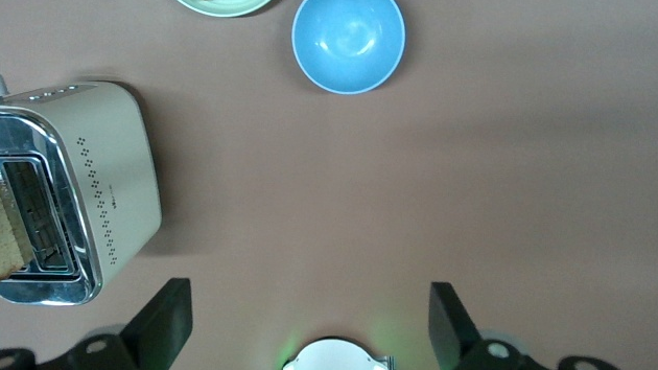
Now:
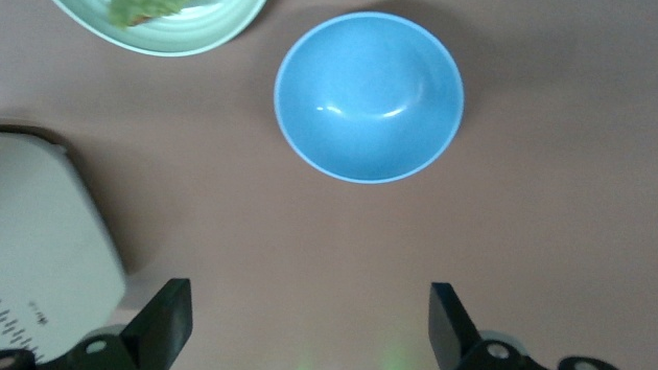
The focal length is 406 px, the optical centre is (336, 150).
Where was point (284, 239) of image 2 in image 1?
[289, 171]
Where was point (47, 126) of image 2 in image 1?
[126, 81]
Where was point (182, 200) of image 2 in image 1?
[215, 138]
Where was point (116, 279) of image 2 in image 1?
[156, 208]
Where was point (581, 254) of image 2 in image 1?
[505, 170]
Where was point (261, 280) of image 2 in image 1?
[269, 213]
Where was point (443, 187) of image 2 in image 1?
[402, 117]
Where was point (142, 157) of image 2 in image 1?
[191, 102]
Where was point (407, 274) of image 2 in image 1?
[382, 198]
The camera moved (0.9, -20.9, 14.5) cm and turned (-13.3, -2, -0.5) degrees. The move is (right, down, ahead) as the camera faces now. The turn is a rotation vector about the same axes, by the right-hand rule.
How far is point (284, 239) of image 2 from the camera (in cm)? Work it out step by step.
Match in image 1: (289, 171)
Lens distortion: small
Without the rotation = (289, 171) rotated by (13.3, 2, 0.5) degrees = (303, 76)
Disparity in y = 76 - 239 = -163 px
Pixels from centre = 76 - 150 = -74 px
Depth = (focal length * move down - pixels from centre * move ahead) / disparity = (406 * (-20.9) - (-74) * 14.5) / (-163) = (-8485.4 - (-1073)) / (-163) = -7412.4 / (-163) = 45.5 cm
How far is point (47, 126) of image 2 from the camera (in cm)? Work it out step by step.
Match in image 1: (126, 81)
Lens distortion: small
Without the rotation = (126, 81) rotated by (13.3, 2, 0.5) degrees = (131, -22)
Disparity in y = -22 - 126 = -148 px
Pixels from centre = -22 - 150 = -172 px
Depth = (focal length * move down - pixels from centre * move ahead) / disparity = (406 * (-20.9) - (-172) * 14.5) / (-148) = (-8485.4 - (-2494)) / (-148) = -5991.4 / (-148) = 40.5 cm
